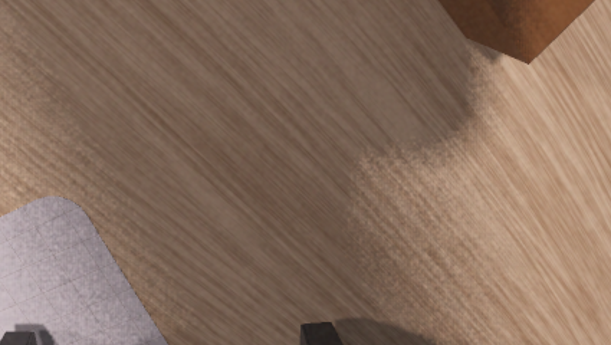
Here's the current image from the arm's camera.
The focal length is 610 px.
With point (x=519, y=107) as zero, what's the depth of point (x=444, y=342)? 0.027 metres.
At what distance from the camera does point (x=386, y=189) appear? 0.168 metres.
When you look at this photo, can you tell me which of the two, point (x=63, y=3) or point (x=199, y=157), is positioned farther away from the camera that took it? Point (x=199, y=157).
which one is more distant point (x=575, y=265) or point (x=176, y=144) Point (x=575, y=265).
